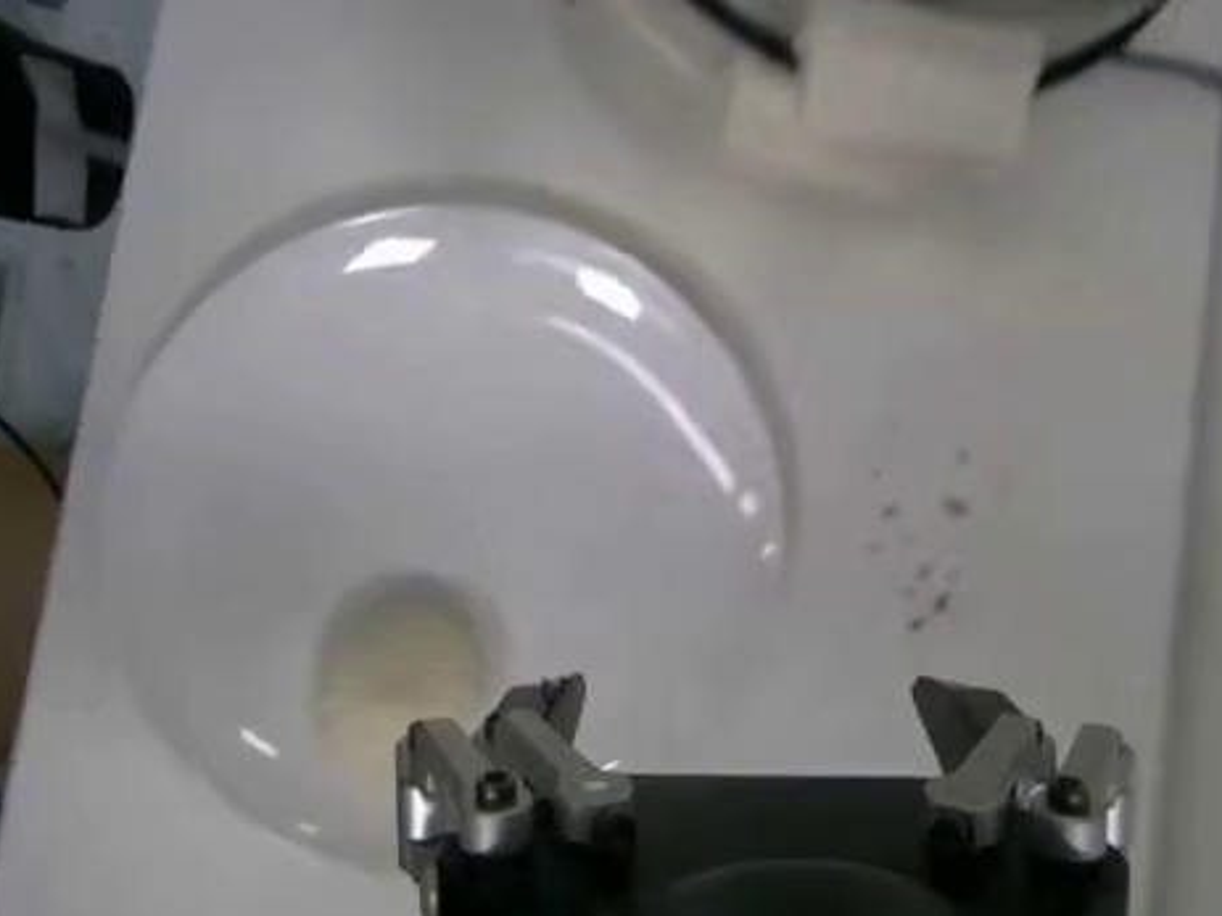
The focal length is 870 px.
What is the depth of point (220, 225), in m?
0.423
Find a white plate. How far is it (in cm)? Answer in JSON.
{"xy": [447, 410], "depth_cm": 43.5}
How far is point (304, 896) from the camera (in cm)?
41.6
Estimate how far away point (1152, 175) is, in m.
0.524
